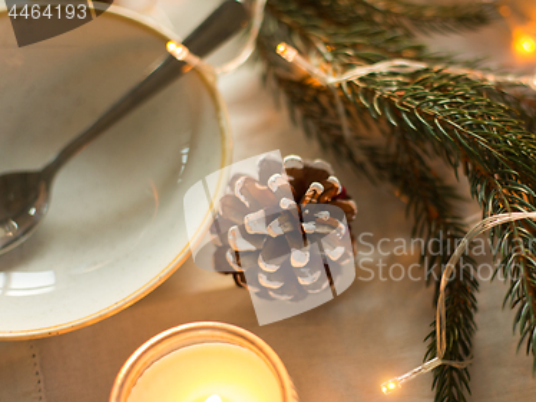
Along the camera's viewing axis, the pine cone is 26.4 cm out.
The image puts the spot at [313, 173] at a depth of 27.9 cm.
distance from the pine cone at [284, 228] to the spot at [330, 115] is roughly 8.2 cm
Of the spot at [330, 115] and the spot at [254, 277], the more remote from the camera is the spot at [330, 115].
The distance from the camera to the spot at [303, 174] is 27.8 cm.
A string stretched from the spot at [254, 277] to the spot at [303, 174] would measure 4.7 cm.
